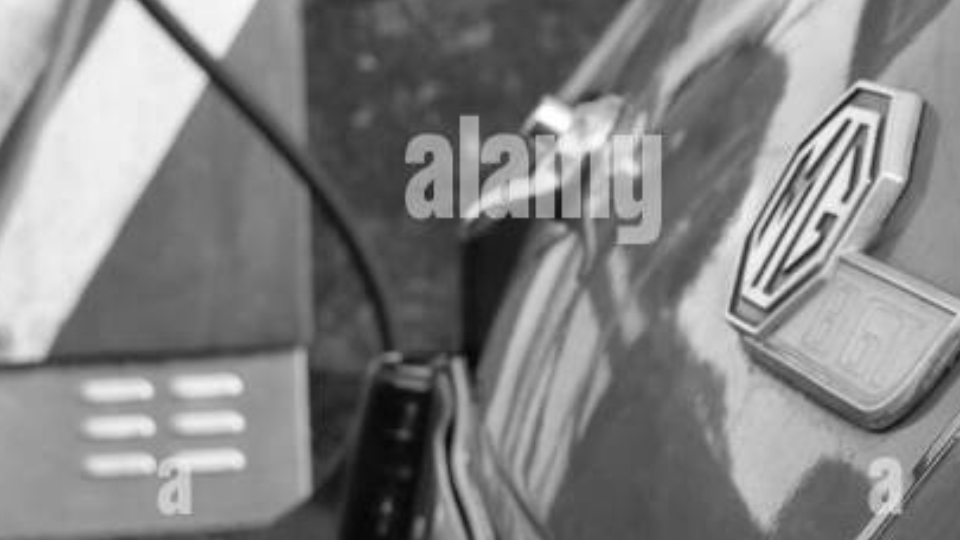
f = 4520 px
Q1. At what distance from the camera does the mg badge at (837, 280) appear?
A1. Looks like 72.6 centimeters.

